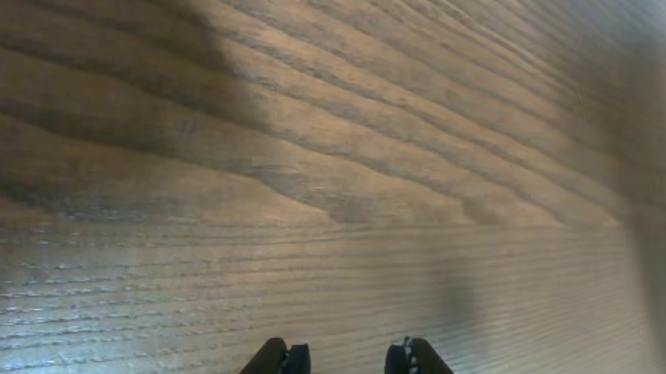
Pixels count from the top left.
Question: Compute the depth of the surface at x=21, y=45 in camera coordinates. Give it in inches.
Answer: Around 4.3 inches

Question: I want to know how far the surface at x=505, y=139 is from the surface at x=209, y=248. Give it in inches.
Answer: Around 6.5 inches

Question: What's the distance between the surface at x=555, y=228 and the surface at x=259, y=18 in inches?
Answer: Around 8.7 inches

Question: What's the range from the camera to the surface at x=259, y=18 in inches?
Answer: Around 5.8 inches

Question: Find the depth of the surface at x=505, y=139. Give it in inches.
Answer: Around 9.4 inches

